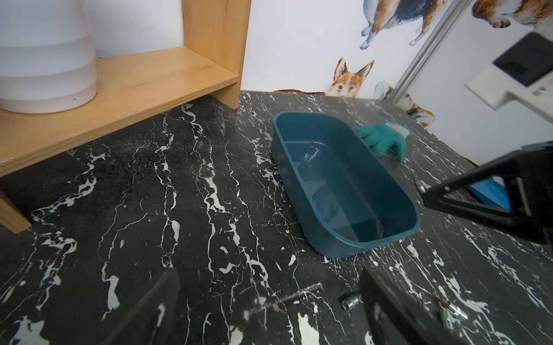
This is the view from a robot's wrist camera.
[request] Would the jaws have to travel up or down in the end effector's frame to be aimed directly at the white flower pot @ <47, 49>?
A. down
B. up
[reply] B
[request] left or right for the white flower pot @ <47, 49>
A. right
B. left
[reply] B
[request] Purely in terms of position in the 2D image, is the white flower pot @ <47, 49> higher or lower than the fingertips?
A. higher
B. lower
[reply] A
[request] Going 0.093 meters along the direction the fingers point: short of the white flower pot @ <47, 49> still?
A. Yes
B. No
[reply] A
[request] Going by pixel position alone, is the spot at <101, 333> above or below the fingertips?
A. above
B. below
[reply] B
